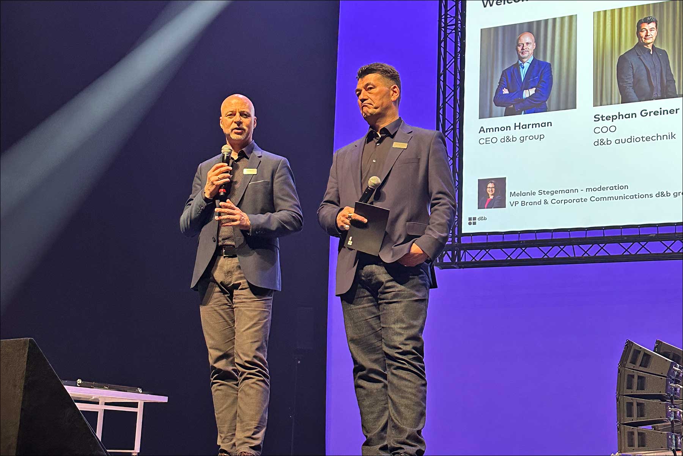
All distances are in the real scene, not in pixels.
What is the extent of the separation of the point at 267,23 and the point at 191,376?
2.65 m

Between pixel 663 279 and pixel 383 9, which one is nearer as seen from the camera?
pixel 663 279

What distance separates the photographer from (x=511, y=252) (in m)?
4.96

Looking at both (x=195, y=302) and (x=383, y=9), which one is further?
(x=383, y=9)

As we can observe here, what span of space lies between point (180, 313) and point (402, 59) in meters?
2.67

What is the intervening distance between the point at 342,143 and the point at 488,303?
1752 mm

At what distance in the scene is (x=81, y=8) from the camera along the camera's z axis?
4301 mm

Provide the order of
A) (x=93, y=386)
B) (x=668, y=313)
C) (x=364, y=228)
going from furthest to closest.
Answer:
(x=668, y=313), (x=93, y=386), (x=364, y=228)

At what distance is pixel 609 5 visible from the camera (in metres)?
4.95

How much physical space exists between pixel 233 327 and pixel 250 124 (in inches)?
33.9

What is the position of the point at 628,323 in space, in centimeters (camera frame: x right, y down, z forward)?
(187, 62, 469)

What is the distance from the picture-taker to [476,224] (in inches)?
196

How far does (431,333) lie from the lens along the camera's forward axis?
525 cm

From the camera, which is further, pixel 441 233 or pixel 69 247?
pixel 69 247

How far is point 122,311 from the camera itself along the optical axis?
4.21 metres

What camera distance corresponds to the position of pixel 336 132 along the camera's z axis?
19.2 ft

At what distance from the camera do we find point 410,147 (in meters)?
2.89

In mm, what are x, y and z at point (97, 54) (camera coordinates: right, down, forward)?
(-1455, -1035, 4293)

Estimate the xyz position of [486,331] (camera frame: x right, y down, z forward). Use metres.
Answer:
(1.02, 0.73, 5.07)

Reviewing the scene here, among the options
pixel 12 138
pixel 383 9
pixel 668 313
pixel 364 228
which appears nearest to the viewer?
pixel 364 228

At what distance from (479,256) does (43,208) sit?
2.88 meters

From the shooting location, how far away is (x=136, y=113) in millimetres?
4465

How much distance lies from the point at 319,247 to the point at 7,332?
7.88 ft
